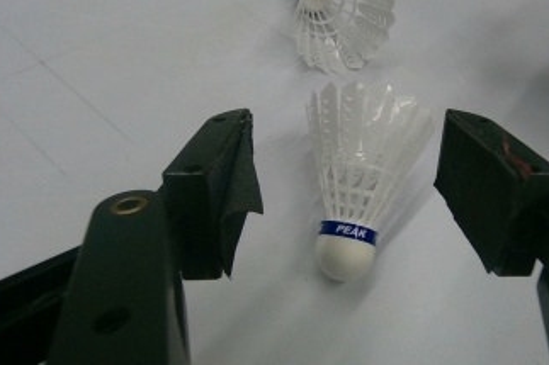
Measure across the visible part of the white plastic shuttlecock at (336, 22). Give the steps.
Real size ≈ 6.4 cm
Opposite edges: (296, 22), (393, 22)
Size in pixels = 393 − 296 = 97 px
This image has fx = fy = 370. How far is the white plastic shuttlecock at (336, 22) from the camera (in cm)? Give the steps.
Distance = focal length × real size ÷ size in pixels = 370 × 6.4 ÷ 97 = 24.4 cm
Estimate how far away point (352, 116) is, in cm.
15.5
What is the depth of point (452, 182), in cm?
10.2
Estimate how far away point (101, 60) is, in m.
0.206
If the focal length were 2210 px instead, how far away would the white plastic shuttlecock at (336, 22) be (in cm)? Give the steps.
Distance = focal length × real size ÷ size in pixels = 2210 × 6.4 ÷ 97 = 145.8 cm
